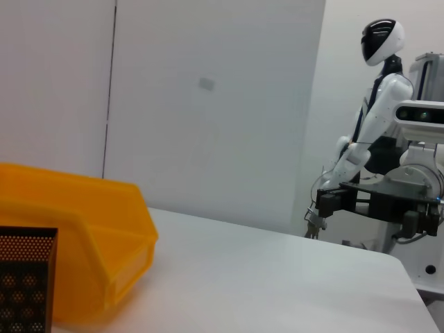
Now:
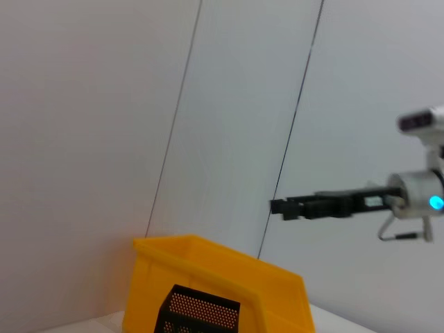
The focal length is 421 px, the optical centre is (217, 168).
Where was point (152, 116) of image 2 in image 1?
out of view
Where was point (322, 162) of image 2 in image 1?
[152, 61]
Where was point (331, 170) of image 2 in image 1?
[162, 69]
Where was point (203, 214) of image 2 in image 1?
[17, 135]
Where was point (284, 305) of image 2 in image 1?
[122, 217]
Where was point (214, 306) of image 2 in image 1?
[26, 238]
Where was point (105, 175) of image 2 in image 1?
out of view
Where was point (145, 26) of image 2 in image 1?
out of view
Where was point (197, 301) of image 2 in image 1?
[2, 237]
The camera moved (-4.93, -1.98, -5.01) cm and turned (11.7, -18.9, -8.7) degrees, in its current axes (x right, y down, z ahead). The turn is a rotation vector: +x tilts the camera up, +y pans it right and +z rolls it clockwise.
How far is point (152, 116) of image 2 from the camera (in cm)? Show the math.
Match in image 1: out of view, so can't triangulate
Depth by eye ≈ 56.4 cm
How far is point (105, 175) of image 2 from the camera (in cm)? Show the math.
Match in image 1: out of view, so can't triangulate
Depth by eye ≈ 51.3 cm
